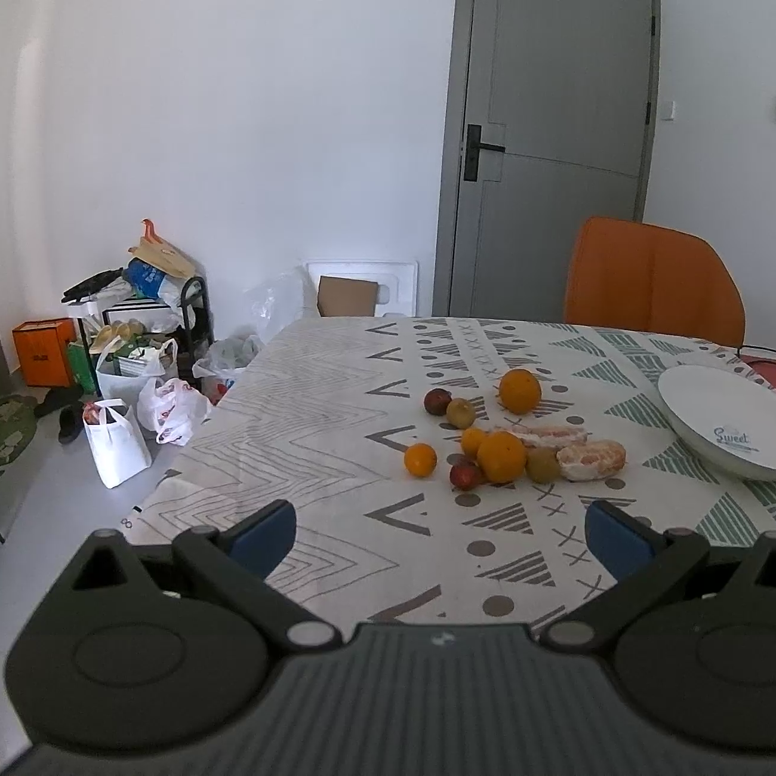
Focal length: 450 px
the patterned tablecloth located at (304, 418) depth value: 39.1 centimeters.
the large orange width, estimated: 4.2 centimeters.
